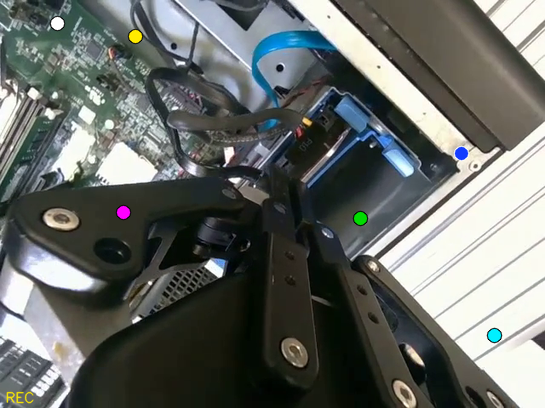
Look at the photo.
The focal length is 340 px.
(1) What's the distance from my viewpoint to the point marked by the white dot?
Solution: approx. 28.6 centimeters
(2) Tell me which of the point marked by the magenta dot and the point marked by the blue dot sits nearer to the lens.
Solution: the point marked by the magenta dot
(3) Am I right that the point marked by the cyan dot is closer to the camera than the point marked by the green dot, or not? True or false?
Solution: false
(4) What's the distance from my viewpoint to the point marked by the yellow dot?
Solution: approx. 29.2 centimeters
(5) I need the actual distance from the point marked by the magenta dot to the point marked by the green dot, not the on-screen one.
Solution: approx. 15.6 centimeters
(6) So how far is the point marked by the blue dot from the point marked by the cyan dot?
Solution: approx. 33.1 centimeters
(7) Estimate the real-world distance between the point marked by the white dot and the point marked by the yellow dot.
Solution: approx. 6.6 centimeters
